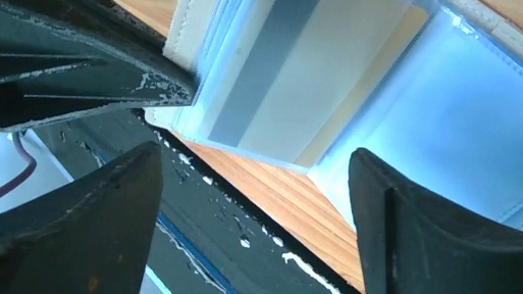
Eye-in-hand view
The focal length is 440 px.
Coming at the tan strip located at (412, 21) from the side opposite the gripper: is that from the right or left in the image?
Right
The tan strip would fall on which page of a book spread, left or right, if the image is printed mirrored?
Left
